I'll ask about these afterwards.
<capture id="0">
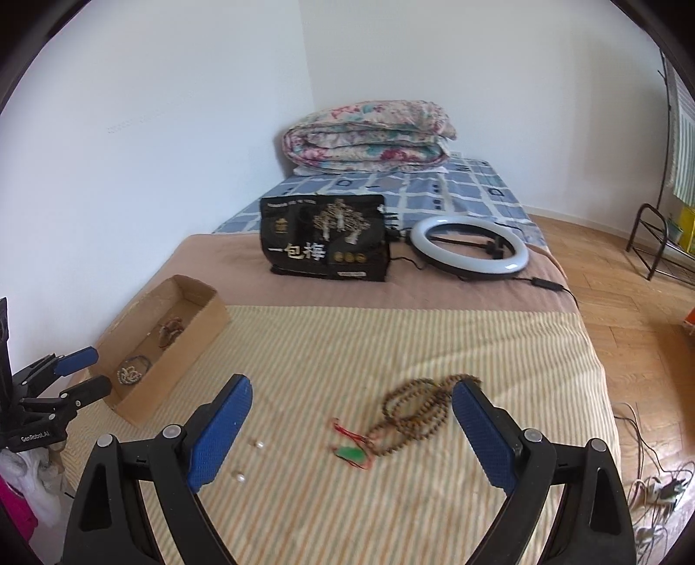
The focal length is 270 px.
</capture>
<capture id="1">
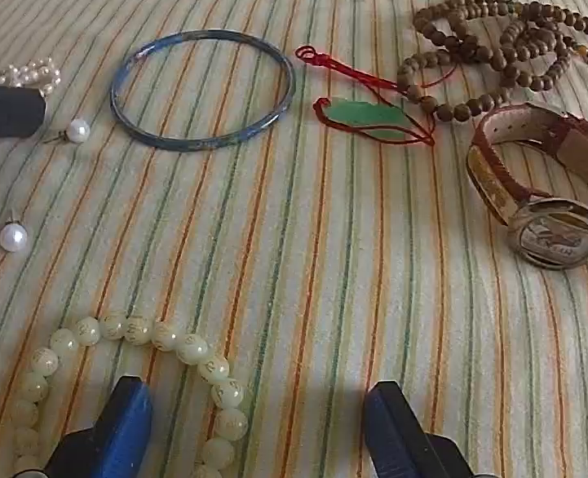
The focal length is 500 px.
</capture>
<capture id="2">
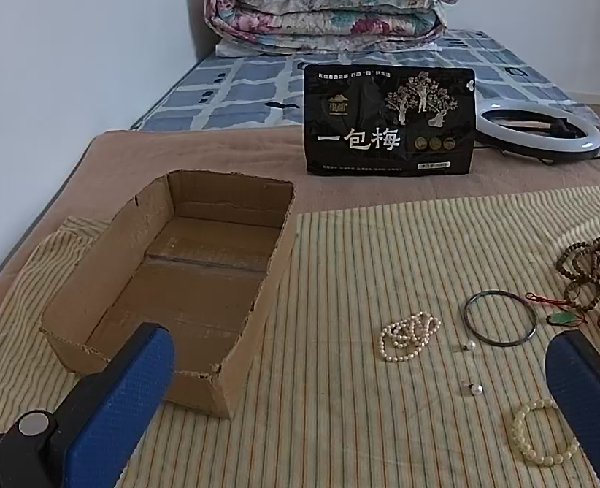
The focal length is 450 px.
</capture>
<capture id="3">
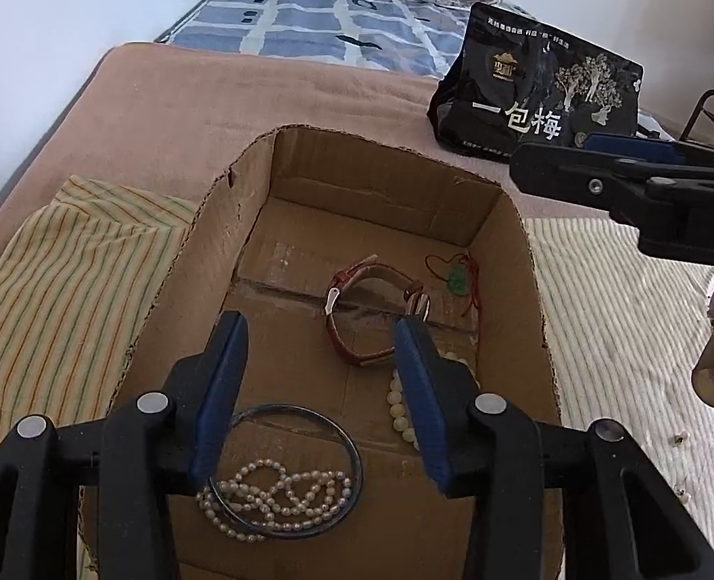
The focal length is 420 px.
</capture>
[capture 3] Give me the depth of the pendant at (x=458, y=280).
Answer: Around 10.9 inches.
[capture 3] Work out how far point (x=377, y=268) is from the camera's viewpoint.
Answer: Around 9.4 inches.
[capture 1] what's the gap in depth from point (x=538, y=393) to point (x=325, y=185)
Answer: Around 1.4 inches.
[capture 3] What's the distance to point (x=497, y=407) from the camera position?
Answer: Around 3.1 inches.
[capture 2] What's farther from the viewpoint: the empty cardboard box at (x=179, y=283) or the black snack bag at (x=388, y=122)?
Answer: The black snack bag.
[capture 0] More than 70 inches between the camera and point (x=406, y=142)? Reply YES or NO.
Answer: NO.
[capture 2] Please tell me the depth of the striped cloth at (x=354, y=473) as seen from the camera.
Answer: Around 11.3 inches.
